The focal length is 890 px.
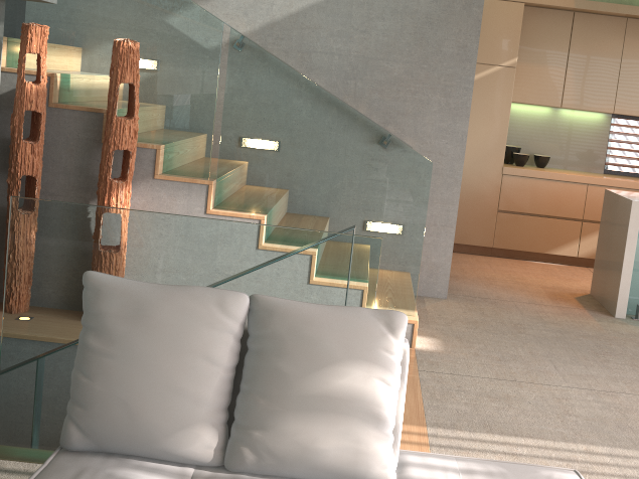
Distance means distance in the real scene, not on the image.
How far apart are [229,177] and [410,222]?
1105mm

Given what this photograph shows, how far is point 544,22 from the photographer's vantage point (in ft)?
27.9

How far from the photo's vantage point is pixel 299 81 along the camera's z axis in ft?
17.0

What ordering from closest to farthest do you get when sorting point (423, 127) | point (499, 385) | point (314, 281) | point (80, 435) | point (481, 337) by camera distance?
point (80, 435) → point (314, 281) → point (499, 385) → point (481, 337) → point (423, 127)

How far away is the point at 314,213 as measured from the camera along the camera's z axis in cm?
532

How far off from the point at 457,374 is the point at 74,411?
2.76 m

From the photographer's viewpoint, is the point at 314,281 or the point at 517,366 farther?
the point at 517,366

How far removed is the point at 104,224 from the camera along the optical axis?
10.6ft

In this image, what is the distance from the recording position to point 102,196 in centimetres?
510

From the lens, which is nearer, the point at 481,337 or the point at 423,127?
the point at 481,337

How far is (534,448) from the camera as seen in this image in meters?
3.97

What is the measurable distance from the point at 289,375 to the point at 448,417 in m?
1.92

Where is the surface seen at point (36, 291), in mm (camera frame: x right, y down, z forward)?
(-1012, 183, 3282)

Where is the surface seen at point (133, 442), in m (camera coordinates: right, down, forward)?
(-0.51, 0.56, 2.55)

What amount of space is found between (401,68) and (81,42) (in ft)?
7.62

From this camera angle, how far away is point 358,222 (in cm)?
531

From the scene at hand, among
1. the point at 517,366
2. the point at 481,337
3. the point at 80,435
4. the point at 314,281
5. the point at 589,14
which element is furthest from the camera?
the point at 589,14

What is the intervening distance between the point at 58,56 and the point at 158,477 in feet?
11.2

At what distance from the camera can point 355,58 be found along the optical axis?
21.2 feet

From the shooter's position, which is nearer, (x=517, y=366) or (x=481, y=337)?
(x=517, y=366)

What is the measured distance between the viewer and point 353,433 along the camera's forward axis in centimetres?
250

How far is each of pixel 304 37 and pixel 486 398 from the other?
10.3 ft

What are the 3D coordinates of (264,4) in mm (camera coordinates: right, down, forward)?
(-402, -1710, 6428)
